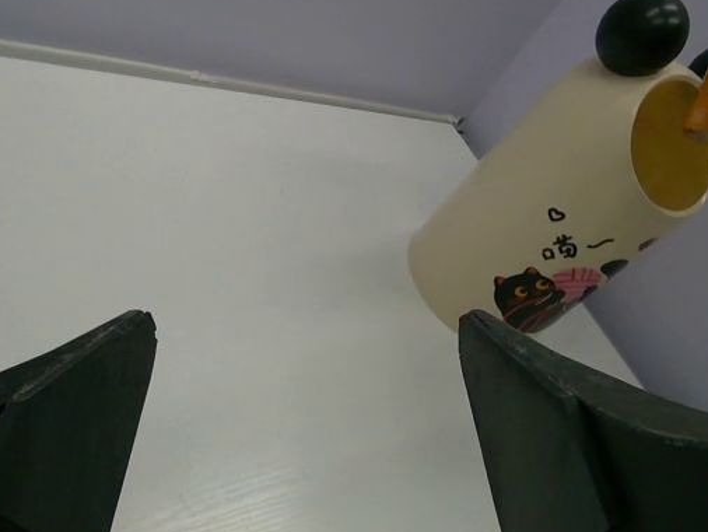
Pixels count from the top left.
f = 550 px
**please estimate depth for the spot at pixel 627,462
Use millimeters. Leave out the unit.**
68

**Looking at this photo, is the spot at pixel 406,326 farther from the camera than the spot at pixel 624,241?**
Yes.

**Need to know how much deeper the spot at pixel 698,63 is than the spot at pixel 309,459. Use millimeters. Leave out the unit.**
93

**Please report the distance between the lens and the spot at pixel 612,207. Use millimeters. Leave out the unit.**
516

